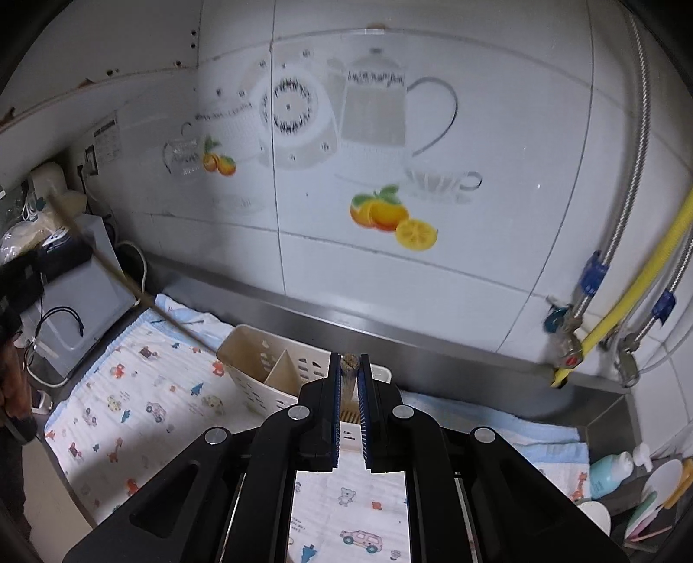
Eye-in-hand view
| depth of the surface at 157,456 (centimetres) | 28 |
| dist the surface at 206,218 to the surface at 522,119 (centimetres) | 44 |
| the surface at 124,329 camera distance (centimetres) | 46 |
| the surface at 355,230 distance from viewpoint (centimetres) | 30 |
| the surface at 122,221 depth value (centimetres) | 48 |
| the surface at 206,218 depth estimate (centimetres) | 37 |
